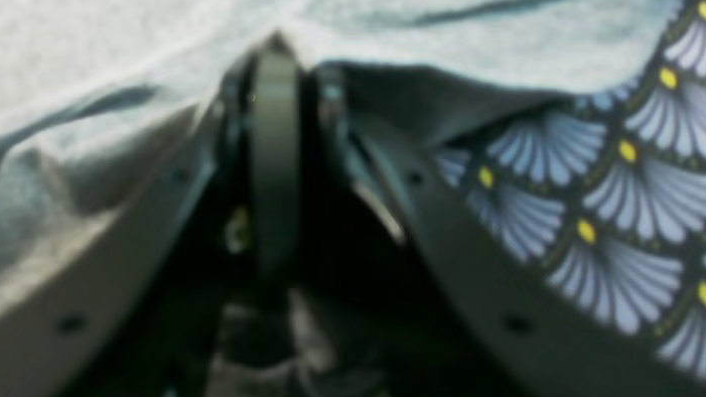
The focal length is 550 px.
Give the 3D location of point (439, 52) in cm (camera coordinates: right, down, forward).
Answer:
(2.6, -4.5, 17.0)

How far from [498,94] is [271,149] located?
84 millimetres

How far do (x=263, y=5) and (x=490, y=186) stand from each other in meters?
0.095

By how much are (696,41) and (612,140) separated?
0.041 metres

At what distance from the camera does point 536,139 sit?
0.159 metres

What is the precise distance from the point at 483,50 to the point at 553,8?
0.025m

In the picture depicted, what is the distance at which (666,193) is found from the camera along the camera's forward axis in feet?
0.501

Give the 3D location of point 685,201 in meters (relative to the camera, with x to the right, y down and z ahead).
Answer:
(0.085, 0.000, 0.152)

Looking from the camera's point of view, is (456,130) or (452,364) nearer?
(452,364)

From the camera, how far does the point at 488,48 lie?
0.168 meters

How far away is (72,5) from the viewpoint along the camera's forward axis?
0.193 metres

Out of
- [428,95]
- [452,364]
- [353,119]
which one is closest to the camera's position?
[452,364]

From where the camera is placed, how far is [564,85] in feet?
0.528

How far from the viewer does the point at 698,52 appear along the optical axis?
0.164 m

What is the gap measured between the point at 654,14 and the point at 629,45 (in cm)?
1.4

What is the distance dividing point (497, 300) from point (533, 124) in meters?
0.108

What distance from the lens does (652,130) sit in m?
0.158

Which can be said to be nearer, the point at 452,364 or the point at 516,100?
the point at 452,364

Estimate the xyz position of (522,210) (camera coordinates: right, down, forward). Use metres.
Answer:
(0.045, 0.002, 0.155)

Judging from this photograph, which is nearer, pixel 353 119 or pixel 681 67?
pixel 353 119

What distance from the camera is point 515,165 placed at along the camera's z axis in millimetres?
158

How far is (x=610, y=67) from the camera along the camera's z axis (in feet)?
0.533

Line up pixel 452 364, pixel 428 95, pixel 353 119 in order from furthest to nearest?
pixel 428 95 > pixel 353 119 > pixel 452 364
